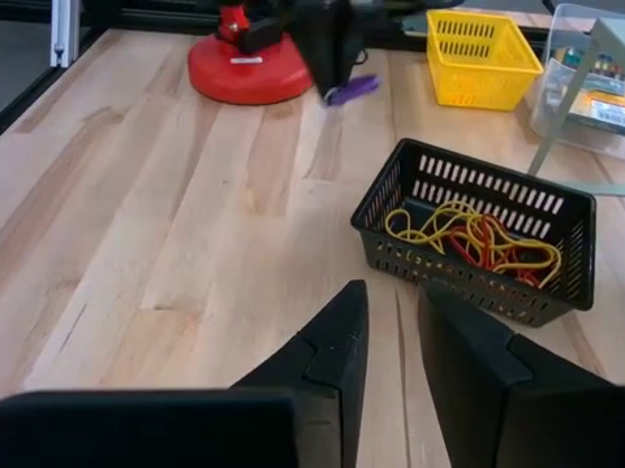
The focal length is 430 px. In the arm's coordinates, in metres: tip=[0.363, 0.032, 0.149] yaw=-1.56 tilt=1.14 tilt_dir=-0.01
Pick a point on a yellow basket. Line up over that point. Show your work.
Yellow basket: pixel (498, 73)
Spot straight below the gripper: below the image
Gap right in the image ~ 0.137 m
Gap up in the image ~ 0.368 m
Image right, in the arm's axes = (cos(yaw), sin(yaw)) = (cos(-1.56), sin(-1.56)) = (0.011, -1.000)
Image up, in the arm's axes = (-sin(yaw), cos(yaw)) = (1.000, 0.011)
Move = gap right * image right + gap up * image up = 0.137 * (0.011, -1.000) + 0.368 * (1.000, 0.011) = (0.370, -0.133) m
New position = tip + move = (0.363, 0.032) + (0.370, -0.133) = (0.733, -0.101) m
Distance to move = sqrt(0.370**2 + (-0.133)**2) = 0.393 m
Lined up to begin with (within 0.02 m)? 0.393 >= 0.02, so no
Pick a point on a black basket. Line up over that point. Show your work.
Black basket: pixel (429, 176)
Spot straight below the gripper: below the image
Gap right in the image ~ 0.049 m
Gap up in the image ~ 0.215 m
Image right, in the arm's axes = (cos(yaw), sin(yaw)) = (cos(-1.56), sin(-1.56)) = (0.011, -1.000)
Image up, in the arm's axes = (-sin(yaw), cos(yaw)) = (1.000, 0.011)
Move = gap right * image right + gap up * image up = 0.049 * (0.011, -1.000) + 0.215 * (1.000, 0.011) = (0.216, -0.047) m
New position = tip + move = (0.363, 0.032) + (0.216, -0.047) = (0.579, -0.015) m
Distance to move = sqrt(0.216**2 + (-0.047)**2) = 0.221 m
Lined up to begin with (within 0.02 m)? 0.221 >= 0.02, so no
